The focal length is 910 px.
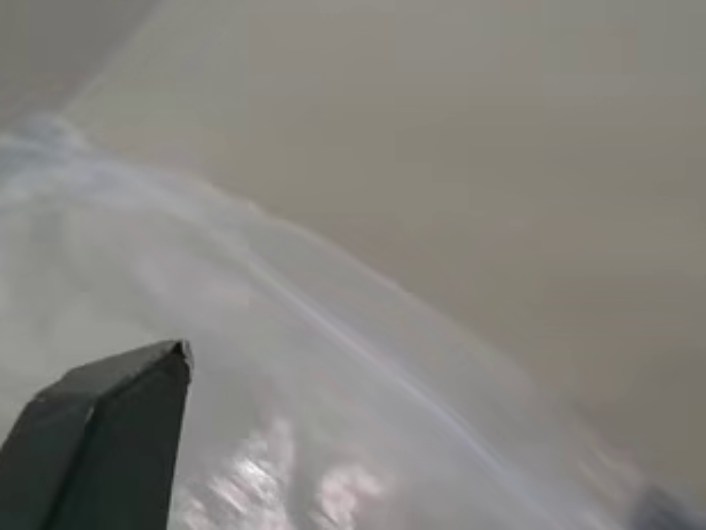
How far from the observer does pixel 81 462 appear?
0.233 feet

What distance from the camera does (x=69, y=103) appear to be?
32.0 centimetres

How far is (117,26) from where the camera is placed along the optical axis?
1.221 ft

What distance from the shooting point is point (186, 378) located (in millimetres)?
107
